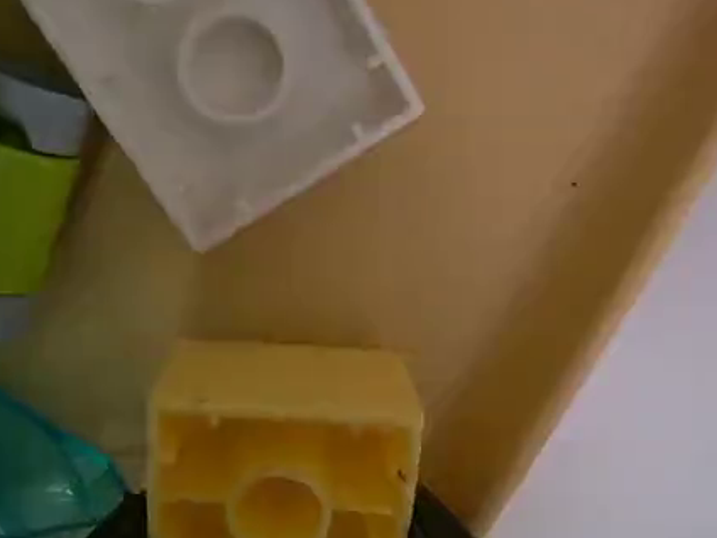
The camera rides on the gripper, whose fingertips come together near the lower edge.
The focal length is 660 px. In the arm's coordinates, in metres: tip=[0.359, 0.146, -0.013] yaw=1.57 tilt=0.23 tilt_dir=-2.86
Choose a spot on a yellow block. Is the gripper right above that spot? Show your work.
Yellow block: pixel (286, 464)
Spot straight below the gripper: (276, 523)
Error right in the image: about 0.002 m
Error up in the image: about 0.017 m
Image right, in the arm's axes = (cos(yaw), sin(yaw)) = (cos(1.57), sin(1.57)) = (0.001, 1.000)
Image up, in the arm's axes = (-sin(yaw), cos(yaw)) = (-1.000, 0.001)
Move = error right * image right + error up * image up = 0.002 * (0.001, 1.000) + 0.017 * (-1.000, 0.001) = (-0.017, 0.002) m
Target = tip + move = (0.359, 0.146) + (-0.017, 0.002) = (0.342, 0.148) m
Length of the move = sqrt((-0.017)^2 + 0.002^2) = 0.017 m
Lined up (within 0.02 m)? 0.017 < 0.02, so yes
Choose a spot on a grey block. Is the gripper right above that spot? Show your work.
Grey block: pixel (175, 32)
Spot straight below the gripper: (276, 523)
Error right in the image: about -0.011 m
Error up in the image: about 0.066 m
Image right, in the arm's axes = (cos(yaw), sin(yaw)) = (cos(1.57), sin(1.57)) = (0.001, 1.000)
Image up, in the arm's axes = (-sin(yaw), cos(yaw)) = (-1.000, 0.001)
Move = error right * image right + error up * image up = -0.011 * (0.001, 1.000) + 0.066 * (-1.000, 0.001) = (-0.066, -0.011) m
Target = tip + move = (0.359, 0.146) + (-0.066, -0.011) = (0.293, 0.135) m
Length of the move = sqrt((-0.066)^2 + (-0.011)^2) = 0.067 m
Lined up (within 0.02 m)? 0.067 >= 0.02, so no
